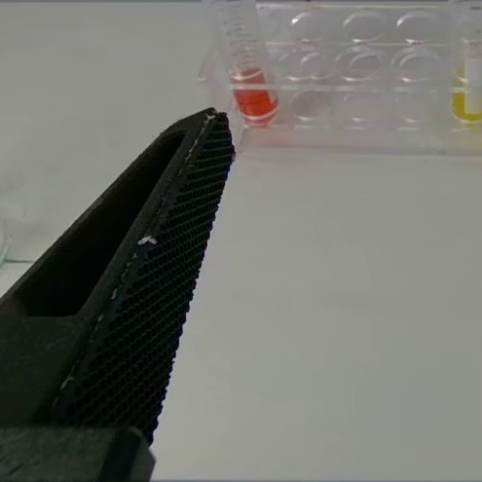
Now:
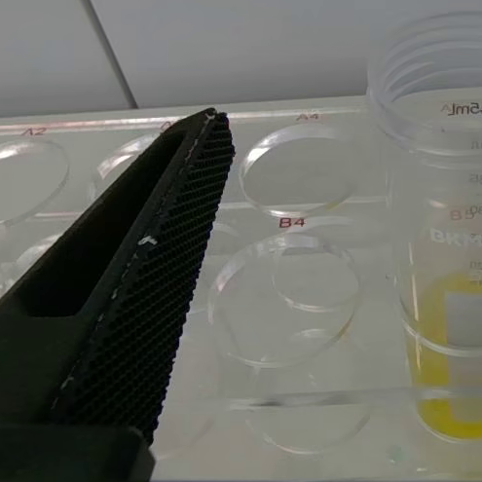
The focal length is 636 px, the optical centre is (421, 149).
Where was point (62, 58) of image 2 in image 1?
out of view
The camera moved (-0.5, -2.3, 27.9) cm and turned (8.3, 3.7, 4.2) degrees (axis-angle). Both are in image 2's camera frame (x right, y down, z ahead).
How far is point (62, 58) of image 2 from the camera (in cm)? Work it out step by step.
Same point in image 1: out of view, so can't triangulate
Estimated depth ≈ 28.4 cm
